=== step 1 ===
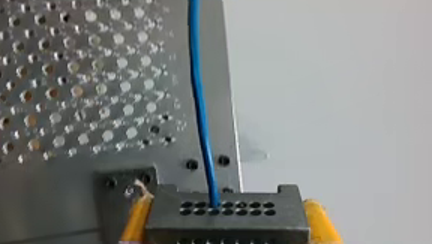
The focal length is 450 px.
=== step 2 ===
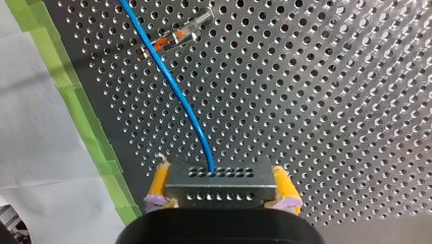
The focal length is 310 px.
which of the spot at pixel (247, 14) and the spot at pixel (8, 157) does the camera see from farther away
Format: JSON {"estimate": "spot at pixel (8, 157)"}
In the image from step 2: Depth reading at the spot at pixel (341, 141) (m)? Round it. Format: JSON {"estimate_m": 0.40}
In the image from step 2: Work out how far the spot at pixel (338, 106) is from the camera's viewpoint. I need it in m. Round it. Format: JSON {"estimate_m": 0.37}
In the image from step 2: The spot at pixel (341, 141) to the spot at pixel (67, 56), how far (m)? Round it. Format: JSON {"estimate_m": 0.38}
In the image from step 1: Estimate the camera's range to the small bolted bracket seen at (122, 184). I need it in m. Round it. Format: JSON {"estimate_m": 0.39}
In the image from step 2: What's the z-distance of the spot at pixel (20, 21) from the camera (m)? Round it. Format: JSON {"estimate_m": 0.40}
